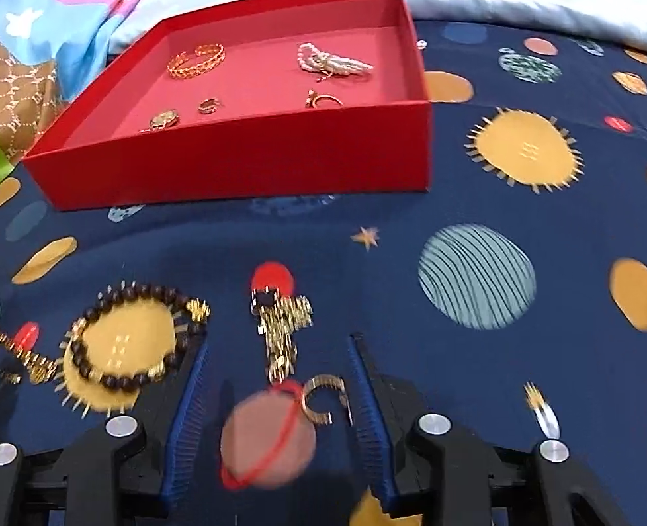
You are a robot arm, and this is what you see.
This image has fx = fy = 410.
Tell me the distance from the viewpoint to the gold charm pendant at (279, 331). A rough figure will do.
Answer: About 16 centimeters.
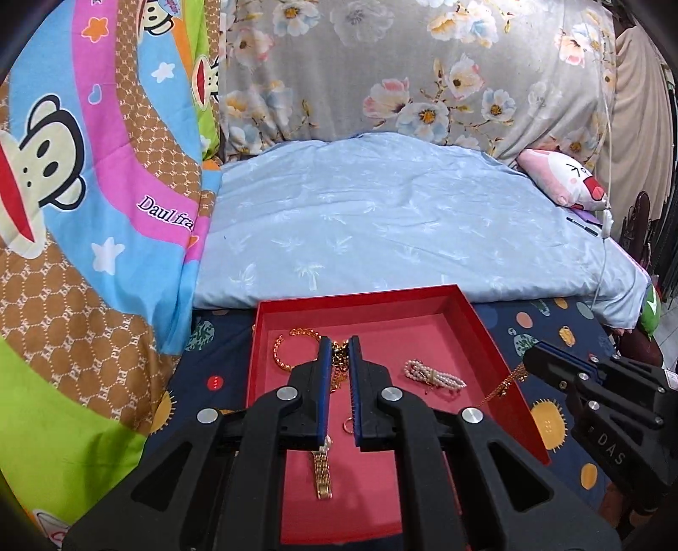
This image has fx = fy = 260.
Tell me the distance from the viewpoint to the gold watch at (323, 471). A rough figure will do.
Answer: About 17 centimeters.
